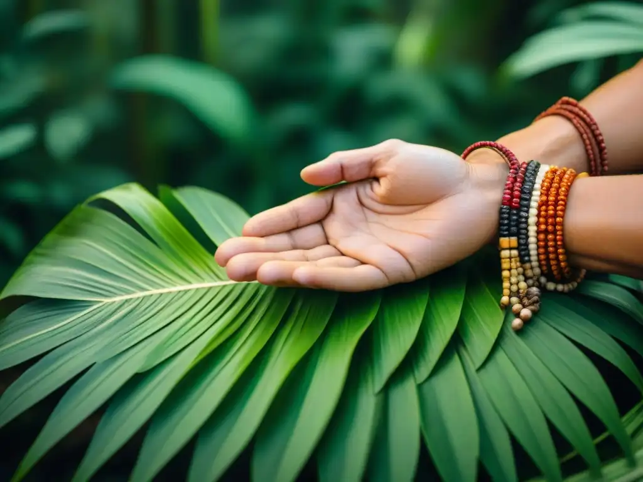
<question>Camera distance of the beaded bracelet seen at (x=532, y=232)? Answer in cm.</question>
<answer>46.4 centimetres</answer>
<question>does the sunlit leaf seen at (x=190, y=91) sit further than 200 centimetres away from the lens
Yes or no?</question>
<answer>no</answer>
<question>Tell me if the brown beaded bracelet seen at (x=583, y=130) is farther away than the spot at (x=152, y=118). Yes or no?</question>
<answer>no</answer>
